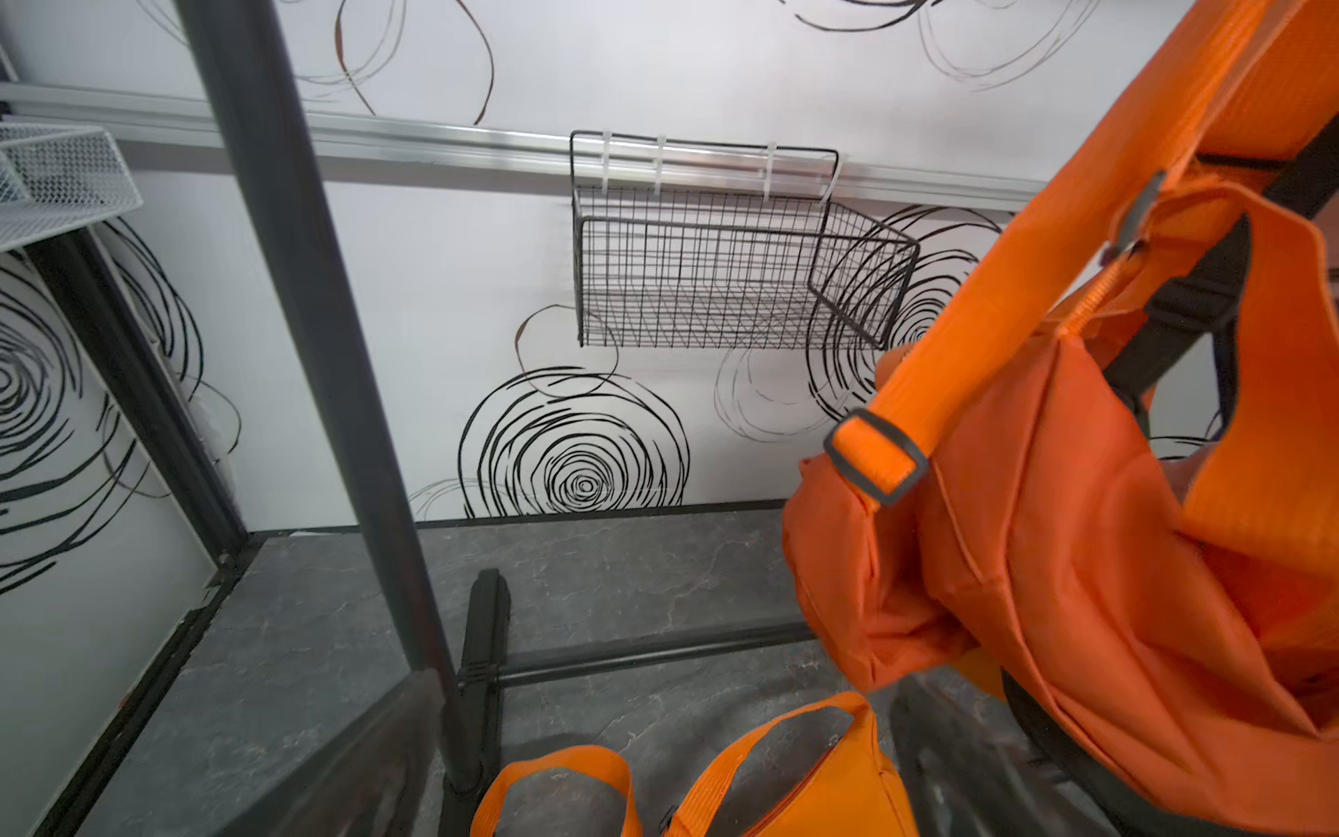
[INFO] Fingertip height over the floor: 36.7 cm
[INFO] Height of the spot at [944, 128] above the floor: 46.3 cm
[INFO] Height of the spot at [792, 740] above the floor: 0.0 cm
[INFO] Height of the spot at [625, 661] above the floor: 2.8 cm
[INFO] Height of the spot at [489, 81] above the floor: 45.6 cm
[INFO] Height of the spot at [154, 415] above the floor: 15.9 cm
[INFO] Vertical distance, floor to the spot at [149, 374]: 20.0 cm
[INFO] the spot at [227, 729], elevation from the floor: 0.0 cm
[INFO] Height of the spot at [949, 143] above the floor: 45.0 cm
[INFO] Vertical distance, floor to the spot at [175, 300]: 25.5 cm
